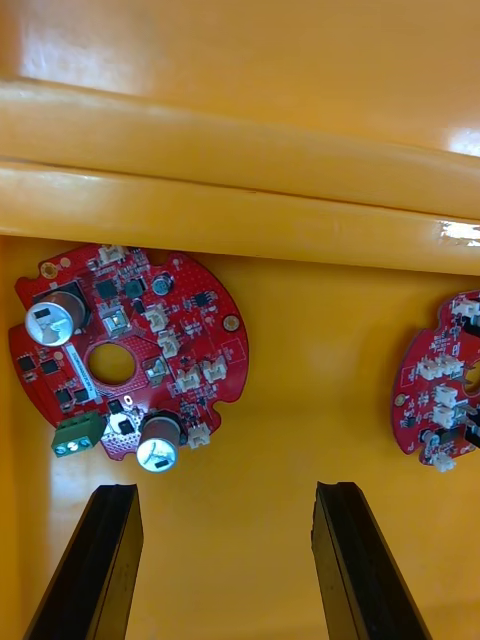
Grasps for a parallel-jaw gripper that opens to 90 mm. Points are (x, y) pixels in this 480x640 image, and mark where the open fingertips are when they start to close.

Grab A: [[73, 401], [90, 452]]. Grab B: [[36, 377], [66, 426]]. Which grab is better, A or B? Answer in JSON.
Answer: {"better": "A", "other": "finger_hits_object"}

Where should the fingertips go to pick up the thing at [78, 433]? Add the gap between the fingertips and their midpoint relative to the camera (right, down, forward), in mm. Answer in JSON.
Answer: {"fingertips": [[67, 394], [94, 458]], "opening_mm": 32, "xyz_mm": [-60, 47, 158]}

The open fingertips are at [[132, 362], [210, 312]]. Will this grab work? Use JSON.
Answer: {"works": true}

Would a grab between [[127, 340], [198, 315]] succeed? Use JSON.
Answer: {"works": true}

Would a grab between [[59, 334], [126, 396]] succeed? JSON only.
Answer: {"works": false, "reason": "finger_hits_object"}

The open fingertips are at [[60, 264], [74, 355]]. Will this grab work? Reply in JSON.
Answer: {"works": true}

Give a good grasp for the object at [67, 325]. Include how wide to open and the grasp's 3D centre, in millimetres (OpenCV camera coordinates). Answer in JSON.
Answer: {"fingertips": [[19, 273], [102, 346]], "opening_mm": 38, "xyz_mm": [-60, 0, 141]}

